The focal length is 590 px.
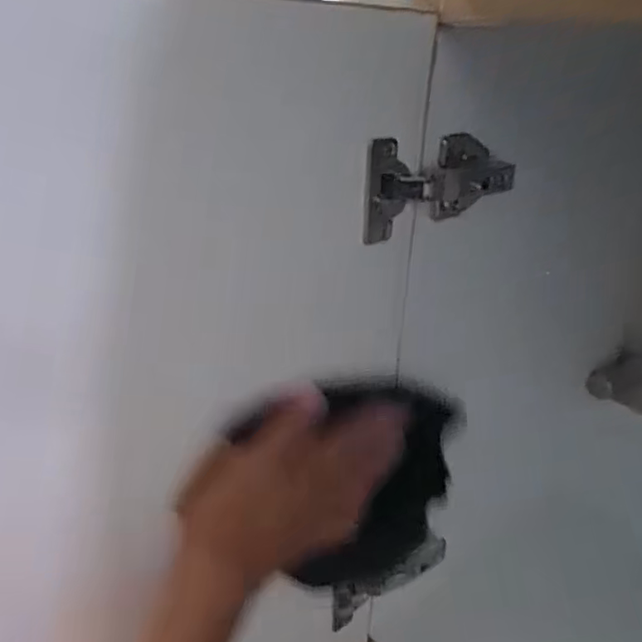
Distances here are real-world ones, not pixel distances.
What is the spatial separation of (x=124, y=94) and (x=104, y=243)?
0.201 metres

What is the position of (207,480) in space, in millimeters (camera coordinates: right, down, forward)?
(-66, 93, 344)

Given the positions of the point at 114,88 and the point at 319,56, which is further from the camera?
the point at 114,88

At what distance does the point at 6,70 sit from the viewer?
1.385 ft

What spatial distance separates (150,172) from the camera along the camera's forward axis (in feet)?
1.702

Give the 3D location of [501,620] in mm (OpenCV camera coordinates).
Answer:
(181, 301, 595)

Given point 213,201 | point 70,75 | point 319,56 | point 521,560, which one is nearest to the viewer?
point 319,56

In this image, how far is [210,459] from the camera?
344 millimetres

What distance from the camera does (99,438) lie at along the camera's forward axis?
2.374 ft

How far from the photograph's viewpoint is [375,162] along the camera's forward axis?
1.121ft

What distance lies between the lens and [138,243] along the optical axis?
599 mm

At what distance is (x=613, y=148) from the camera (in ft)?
1.361

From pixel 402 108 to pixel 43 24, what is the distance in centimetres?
25.1

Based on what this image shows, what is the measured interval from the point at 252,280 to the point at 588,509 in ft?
1.398

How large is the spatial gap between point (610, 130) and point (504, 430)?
32.5 cm

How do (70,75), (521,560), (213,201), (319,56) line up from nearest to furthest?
(319,56) → (70,75) → (213,201) → (521,560)

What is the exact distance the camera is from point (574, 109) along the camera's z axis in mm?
377

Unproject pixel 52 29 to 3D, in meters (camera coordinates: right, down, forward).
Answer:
(-0.169, -0.184, 0.374)

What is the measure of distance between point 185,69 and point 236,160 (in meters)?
0.118

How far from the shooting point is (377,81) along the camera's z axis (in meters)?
0.416

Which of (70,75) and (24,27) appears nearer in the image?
(24,27)

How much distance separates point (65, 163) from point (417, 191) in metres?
0.329
